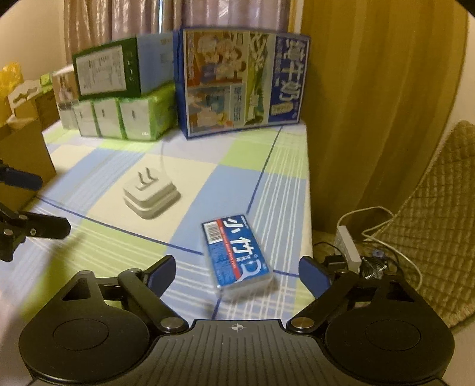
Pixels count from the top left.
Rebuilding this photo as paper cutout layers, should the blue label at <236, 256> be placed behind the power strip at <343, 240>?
No
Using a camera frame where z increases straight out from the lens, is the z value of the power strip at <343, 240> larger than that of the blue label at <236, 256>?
Yes
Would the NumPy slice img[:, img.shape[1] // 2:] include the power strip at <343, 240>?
Yes
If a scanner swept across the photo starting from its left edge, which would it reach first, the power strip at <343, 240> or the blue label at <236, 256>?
The blue label
